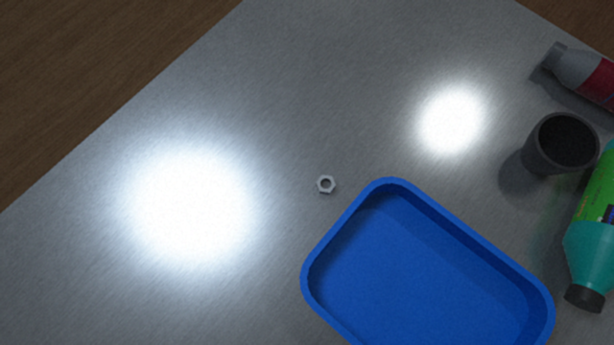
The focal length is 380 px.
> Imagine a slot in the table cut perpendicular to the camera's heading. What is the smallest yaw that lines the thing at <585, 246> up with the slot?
57 deg
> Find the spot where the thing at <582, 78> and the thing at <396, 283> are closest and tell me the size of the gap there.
9 inches
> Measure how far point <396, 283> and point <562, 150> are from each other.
9 inches
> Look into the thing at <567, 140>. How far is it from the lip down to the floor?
2 inches
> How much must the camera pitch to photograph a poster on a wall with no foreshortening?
72 deg
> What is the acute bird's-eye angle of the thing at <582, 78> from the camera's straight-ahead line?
50 deg
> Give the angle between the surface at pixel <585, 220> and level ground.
69 deg
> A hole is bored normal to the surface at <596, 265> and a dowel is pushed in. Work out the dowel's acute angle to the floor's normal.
43 deg
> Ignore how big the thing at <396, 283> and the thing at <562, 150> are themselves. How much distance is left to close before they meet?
4 inches
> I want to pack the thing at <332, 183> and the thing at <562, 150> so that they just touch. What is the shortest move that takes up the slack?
8 inches
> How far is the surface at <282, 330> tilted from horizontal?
0 deg
